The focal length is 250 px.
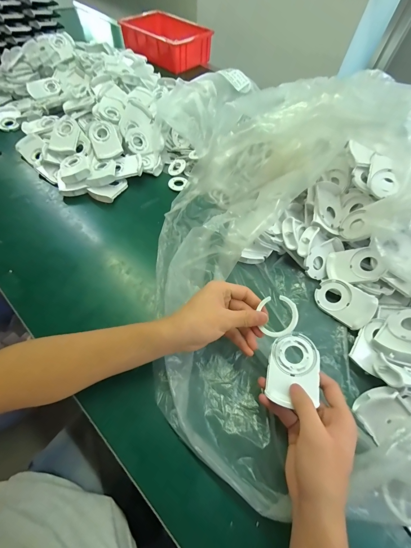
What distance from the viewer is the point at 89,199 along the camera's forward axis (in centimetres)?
51.0

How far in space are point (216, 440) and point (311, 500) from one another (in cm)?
11.1

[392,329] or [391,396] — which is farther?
[392,329]

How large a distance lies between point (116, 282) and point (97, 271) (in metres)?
0.042

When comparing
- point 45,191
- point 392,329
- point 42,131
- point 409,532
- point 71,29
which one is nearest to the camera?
point 409,532

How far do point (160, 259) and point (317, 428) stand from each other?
12.45 inches

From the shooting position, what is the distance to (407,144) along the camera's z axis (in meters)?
0.288

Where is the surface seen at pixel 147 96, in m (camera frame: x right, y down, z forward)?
(-0.144, -0.445, 0.619)

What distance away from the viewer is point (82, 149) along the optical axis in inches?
21.73

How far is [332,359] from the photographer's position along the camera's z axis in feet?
1.183

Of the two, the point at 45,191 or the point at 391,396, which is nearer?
the point at 391,396

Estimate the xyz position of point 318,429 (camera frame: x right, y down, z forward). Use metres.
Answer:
(0.110, 0.151, 0.241)

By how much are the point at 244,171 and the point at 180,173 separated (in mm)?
149

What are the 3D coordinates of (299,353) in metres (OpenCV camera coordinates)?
(0.114, 0.096, 0.302)

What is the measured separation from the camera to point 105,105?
578 millimetres

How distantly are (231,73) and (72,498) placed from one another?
84.4 cm

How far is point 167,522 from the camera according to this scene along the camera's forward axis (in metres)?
0.256

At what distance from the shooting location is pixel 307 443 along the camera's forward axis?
0.237 m

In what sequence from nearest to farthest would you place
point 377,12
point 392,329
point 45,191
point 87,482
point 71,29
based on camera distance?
point 392,329
point 87,482
point 45,191
point 377,12
point 71,29

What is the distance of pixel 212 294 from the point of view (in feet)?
0.999

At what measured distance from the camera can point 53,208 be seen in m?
0.485

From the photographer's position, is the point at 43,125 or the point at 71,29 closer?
the point at 43,125
